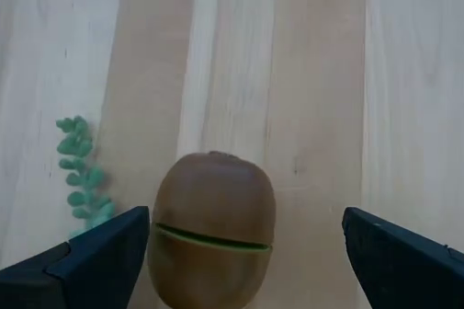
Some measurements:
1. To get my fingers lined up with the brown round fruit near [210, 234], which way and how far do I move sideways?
left: 14 millimeters
